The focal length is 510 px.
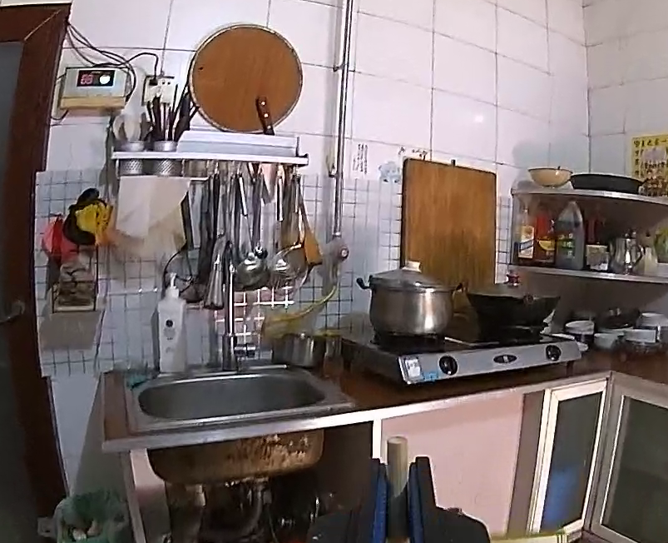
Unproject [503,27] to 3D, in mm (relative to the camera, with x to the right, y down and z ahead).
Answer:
(709, -1114, 2024)

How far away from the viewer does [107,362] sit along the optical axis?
144.0 cm

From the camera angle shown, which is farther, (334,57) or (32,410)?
(334,57)

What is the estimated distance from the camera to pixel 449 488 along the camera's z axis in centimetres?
135.9

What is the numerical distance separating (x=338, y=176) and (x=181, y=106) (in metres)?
0.56

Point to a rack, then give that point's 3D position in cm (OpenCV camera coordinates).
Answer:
[209, 156], at (-36.7, -34.0, 145.8)

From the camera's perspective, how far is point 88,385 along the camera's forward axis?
4.644ft

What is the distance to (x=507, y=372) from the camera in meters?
1.44

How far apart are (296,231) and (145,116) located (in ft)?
1.96

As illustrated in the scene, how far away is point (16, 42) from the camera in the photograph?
1267mm

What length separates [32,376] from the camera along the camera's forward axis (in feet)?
4.42

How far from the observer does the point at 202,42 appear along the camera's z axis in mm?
1511

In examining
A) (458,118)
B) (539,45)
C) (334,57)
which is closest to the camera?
(334,57)

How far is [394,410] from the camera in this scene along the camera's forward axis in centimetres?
115.4

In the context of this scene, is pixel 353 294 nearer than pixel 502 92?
Yes

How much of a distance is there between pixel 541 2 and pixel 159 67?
1.78 m

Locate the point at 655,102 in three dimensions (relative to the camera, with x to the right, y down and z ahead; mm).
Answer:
(1412, -832, 1925)

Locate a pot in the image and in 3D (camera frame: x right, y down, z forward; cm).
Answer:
(409,301), at (20.9, 8.3, 141.2)

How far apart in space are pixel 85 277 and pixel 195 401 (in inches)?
17.26

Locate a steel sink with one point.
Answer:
(230, 397)
